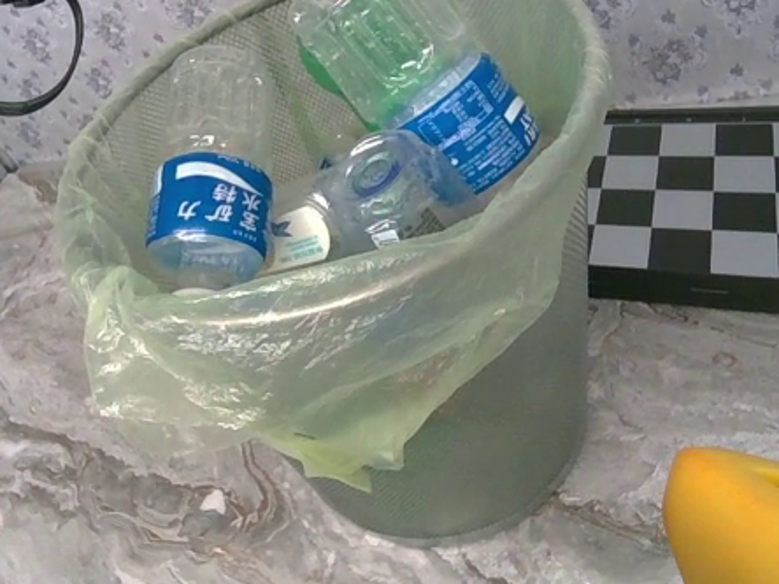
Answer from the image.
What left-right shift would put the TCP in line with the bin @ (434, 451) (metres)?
Right 0.054 m
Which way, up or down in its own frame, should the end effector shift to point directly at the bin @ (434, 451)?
Down
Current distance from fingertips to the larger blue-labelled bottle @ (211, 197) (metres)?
0.254 m
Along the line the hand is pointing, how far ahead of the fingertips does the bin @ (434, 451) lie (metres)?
0.184 m
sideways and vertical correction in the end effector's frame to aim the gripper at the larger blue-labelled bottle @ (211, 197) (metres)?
Left 0.054 m / down 0.058 m
